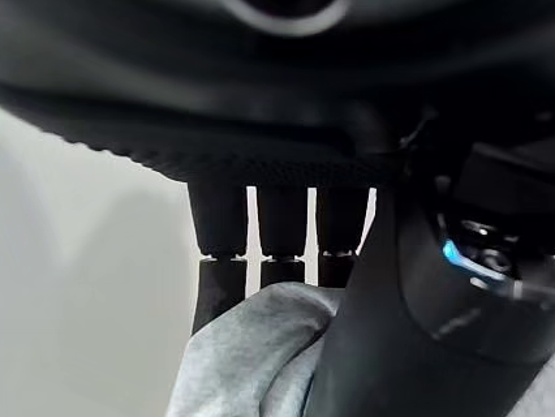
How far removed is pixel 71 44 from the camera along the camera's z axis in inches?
2.20

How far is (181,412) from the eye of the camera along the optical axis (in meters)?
0.10

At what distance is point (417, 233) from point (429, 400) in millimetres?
31

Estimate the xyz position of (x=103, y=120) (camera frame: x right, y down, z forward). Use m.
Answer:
(-0.026, -0.013, 0.066)

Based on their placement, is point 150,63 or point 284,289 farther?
point 284,289

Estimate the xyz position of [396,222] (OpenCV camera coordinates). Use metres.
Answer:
(0.020, 0.002, 0.065)

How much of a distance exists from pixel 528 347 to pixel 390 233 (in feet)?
0.09

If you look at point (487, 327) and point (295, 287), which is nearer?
point (487, 327)

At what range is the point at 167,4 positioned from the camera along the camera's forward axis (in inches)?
2.03

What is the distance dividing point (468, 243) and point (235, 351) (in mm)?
67

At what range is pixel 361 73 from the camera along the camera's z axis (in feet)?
0.18

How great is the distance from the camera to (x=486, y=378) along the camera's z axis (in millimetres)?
59

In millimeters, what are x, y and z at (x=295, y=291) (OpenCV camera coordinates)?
(5, 24, 113)

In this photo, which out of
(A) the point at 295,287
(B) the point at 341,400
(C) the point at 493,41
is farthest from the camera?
(A) the point at 295,287

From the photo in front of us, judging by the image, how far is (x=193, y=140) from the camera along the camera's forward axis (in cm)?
6.9

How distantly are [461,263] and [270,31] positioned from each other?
40 mm

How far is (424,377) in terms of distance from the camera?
63 mm

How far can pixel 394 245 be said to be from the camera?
64 mm

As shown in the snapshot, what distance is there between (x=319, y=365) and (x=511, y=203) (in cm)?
5.3

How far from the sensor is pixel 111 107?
64 mm

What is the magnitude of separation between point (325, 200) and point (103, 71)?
83 millimetres

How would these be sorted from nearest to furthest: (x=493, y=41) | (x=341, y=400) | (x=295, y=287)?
(x=493, y=41), (x=341, y=400), (x=295, y=287)

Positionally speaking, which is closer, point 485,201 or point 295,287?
point 485,201
